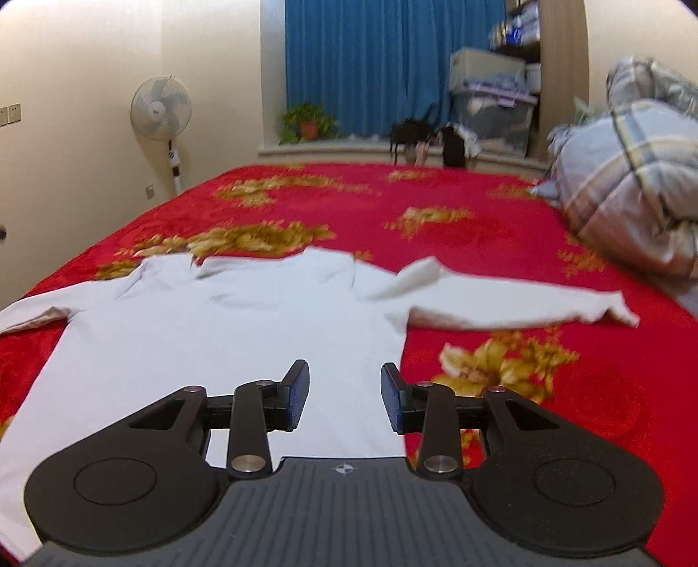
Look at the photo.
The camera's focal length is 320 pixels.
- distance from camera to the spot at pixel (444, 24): 1887 millimeters
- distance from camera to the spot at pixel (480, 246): 657 millimeters
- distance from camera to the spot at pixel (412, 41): 2007 millimeters
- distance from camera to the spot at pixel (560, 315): 409 millimeters
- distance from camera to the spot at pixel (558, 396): 290 millimeters
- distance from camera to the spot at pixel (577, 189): 692 millimeters
